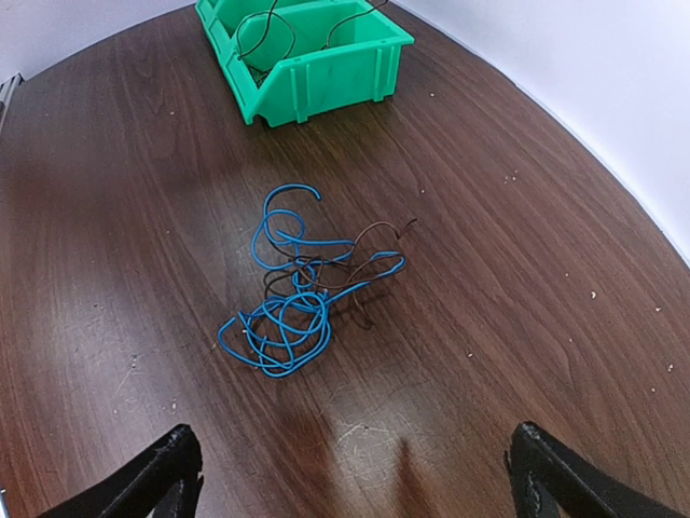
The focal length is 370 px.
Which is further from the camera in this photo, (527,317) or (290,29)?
(290,29)

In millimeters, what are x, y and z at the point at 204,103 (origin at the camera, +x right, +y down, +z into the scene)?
(-170, -178, 377)

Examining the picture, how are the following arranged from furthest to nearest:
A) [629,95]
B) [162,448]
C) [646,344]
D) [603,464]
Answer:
[629,95] → [646,344] → [603,464] → [162,448]

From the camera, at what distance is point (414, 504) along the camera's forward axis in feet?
0.64

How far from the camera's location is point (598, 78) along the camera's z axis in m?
0.34

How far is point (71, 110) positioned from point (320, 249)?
1.411 feet

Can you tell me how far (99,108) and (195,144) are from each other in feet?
0.64

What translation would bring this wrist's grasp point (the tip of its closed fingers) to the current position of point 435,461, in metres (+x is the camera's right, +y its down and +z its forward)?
(0.054, 0.080, 0.118)

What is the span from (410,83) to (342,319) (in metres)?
0.30

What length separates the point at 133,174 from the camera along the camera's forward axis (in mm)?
321

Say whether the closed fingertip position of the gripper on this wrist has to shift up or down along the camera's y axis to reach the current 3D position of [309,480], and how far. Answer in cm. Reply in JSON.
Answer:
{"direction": "down", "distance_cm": 8.8}

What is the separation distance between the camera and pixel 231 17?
414 millimetres

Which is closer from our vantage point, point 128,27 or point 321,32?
point 321,32

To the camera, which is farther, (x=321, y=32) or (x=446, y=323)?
(x=321, y=32)

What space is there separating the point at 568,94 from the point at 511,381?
37.9cm

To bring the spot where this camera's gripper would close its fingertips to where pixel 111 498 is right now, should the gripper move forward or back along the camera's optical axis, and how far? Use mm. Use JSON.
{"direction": "back", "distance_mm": 40}

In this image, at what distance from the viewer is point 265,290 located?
0.27m

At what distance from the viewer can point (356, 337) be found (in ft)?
0.83

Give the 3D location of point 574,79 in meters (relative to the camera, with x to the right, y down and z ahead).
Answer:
(0.287, -0.227, 0.371)

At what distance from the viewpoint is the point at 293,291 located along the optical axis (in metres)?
0.27

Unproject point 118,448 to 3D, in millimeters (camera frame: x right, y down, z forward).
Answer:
(-165, 136, 199)

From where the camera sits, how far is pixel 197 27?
48.5 centimetres

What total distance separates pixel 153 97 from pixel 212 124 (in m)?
0.12

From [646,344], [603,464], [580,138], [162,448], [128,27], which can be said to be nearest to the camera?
[162,448]

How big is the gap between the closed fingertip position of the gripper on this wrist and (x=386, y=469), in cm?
14.3

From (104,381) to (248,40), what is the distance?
14.39 inches

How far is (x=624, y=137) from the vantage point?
34.4 cm
